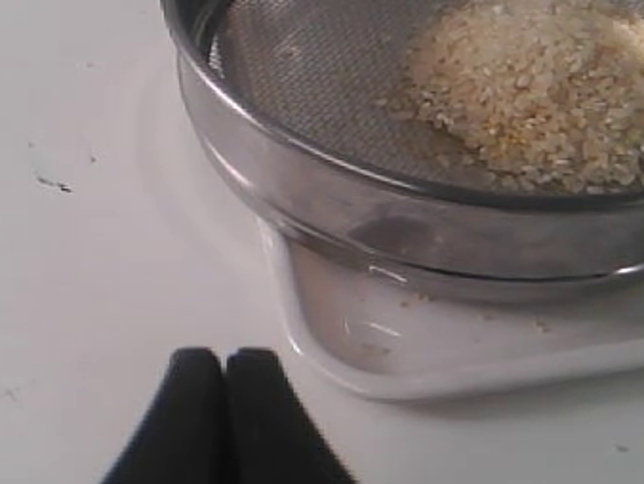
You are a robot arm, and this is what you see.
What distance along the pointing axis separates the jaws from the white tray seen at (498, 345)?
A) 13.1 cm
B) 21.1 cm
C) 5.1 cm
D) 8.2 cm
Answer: A
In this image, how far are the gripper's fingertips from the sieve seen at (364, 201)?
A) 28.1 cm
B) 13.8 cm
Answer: B
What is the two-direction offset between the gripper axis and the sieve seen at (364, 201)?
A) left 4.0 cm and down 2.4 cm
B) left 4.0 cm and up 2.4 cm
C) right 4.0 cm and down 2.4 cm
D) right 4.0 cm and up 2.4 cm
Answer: C
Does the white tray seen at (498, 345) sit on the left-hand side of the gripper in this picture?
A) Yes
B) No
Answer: B
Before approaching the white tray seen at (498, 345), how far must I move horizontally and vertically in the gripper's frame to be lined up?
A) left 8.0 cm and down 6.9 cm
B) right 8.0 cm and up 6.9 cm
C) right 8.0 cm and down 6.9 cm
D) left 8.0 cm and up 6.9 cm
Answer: C
